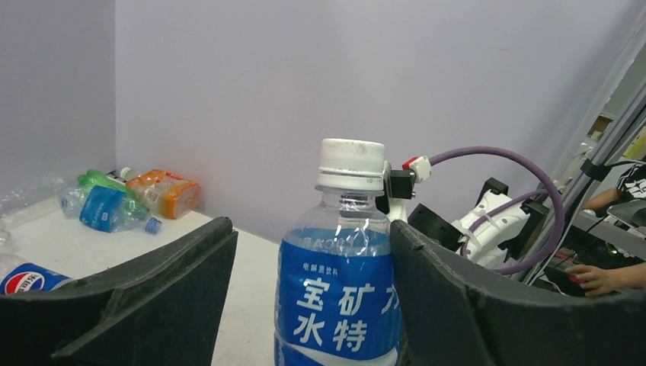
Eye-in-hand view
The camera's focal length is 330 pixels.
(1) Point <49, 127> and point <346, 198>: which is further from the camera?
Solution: Point <49, 127>
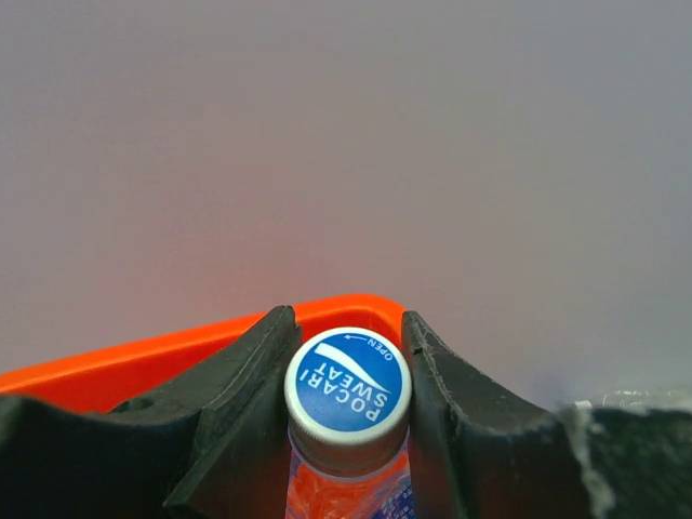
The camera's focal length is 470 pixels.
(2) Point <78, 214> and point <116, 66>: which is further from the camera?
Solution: Point <78, 214>
